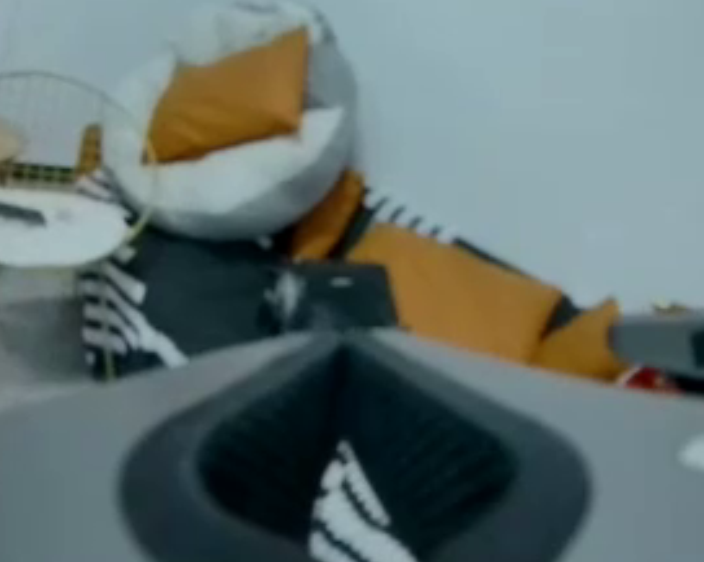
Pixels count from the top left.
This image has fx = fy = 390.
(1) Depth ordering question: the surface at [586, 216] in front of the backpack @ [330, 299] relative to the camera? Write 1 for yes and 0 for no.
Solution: 0
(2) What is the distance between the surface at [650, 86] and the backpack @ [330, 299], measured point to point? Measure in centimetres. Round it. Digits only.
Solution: 90
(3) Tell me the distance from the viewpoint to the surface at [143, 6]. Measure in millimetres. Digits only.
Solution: 1471
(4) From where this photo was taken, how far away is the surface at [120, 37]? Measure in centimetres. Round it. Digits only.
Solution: 150
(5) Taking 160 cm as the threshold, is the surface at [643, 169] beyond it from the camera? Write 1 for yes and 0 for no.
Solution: 0
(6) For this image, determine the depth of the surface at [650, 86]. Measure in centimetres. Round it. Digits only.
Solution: 74
